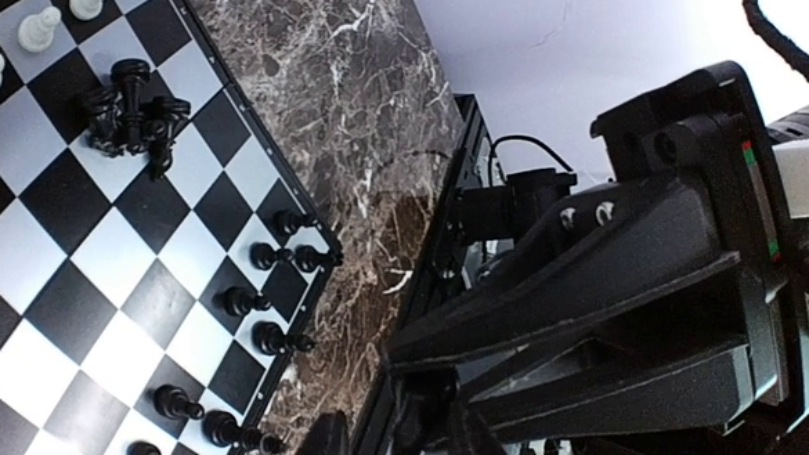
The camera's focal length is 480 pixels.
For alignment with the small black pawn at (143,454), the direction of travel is left.
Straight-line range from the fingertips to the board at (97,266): 15 centimeters.
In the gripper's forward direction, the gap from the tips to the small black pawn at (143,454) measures 4 centimeters.
